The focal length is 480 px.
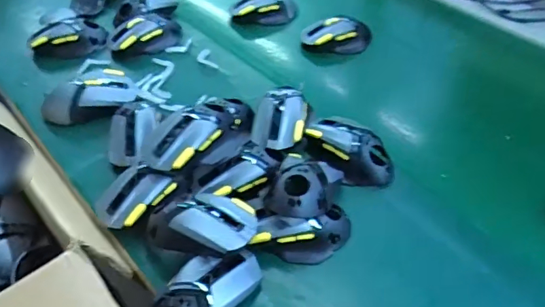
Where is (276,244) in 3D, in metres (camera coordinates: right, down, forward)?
(0.004, 0.091, 0.474)

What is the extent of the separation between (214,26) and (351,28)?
22.7cm

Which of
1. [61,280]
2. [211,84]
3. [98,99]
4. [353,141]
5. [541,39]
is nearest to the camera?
[61,280]

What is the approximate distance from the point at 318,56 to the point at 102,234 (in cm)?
44.9

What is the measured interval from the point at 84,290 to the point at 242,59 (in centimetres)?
44.6

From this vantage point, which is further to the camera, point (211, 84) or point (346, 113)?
point (346, 113)

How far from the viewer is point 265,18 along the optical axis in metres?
0.821

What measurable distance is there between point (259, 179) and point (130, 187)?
13.8 cm

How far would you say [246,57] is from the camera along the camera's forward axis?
74.6cm

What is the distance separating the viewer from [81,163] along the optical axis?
1.938 feet

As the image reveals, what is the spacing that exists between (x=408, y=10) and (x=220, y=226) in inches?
27.92

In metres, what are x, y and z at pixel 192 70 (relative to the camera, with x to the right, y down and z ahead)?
(-0.118, -0.122, 0.703)

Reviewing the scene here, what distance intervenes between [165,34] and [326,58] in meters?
0.259

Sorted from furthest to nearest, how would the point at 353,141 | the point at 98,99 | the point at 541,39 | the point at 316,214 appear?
1. the point at 541,39
2. the point at 98,99
3. the point at 353,141
4. the point at 316,214

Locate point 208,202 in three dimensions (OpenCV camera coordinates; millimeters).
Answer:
(-64, 48, 473)

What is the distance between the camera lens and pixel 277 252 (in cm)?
47.4

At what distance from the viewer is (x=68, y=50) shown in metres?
0.724

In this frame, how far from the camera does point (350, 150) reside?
545 mm

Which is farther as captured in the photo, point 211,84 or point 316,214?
point 211,84

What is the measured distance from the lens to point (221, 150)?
540mm

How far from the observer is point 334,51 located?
2.446 ft

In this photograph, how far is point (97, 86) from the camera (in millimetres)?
633

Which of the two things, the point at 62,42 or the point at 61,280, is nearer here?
the point at 61,280
